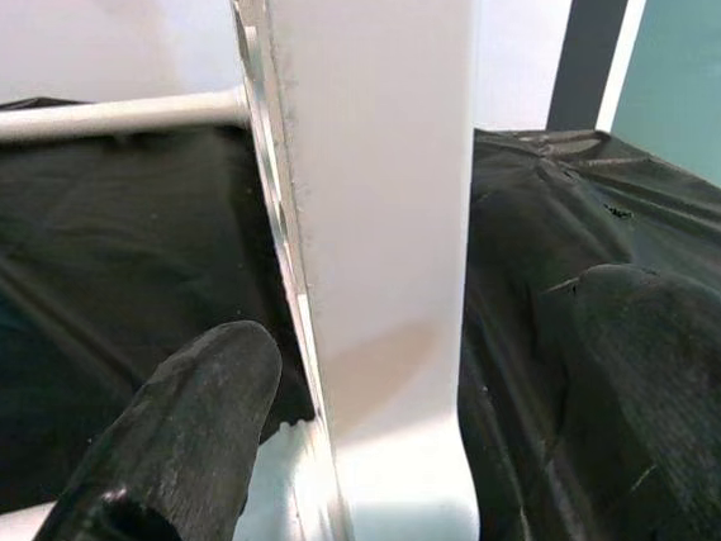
In this picture, how far from the camera is pixel (549, 108)? Report lengths in centimetres. Answer: 69.5 centimeters.
Is pixel (218, 460) nearer to the camera than pixel (332, 190), or the other way round? Answer: Pixel (218, 460).
Which has more distance from the camera: pixel (702, 473) or pixel (370, 57)? Answer: Pixel (370, 57).
At what distance from the camera does pixel (197, 368) appear? Report lengths in centimetres. Answer: 7.7 centimeters.
I'm checking: pixel (248, 464) further than 20 centimeters from the camera? Answer yes or no. Answer: No.
how far is it pixel (549, 108) to pixel (248, 464)
Report lengths in centimetres. Answer: 72.0 centimeters.
